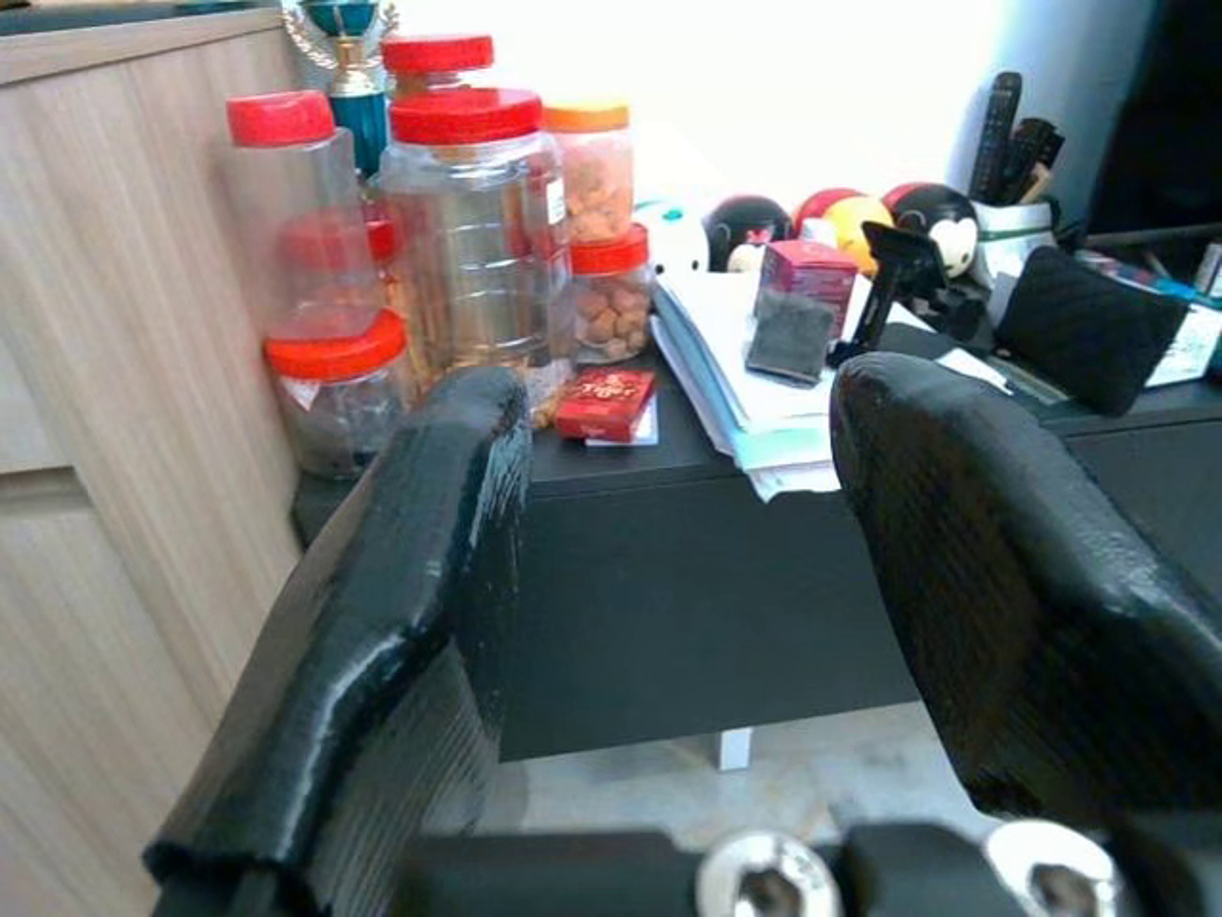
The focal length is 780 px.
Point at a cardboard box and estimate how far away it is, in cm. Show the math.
Pixel: (808, 268)
Endpoints: (763, 276), (849, 296)
Size in pixels = sqrt((849 - 763)**2 + (296 - 276)**2) = 88 px
Real size ~ 7.6 cm
Depth = focal length * real size / size in pixels = 780 * 7.6 / 88 = 67.4 cm
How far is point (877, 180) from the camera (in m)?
0.933
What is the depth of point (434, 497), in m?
0.064
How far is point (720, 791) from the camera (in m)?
0.968
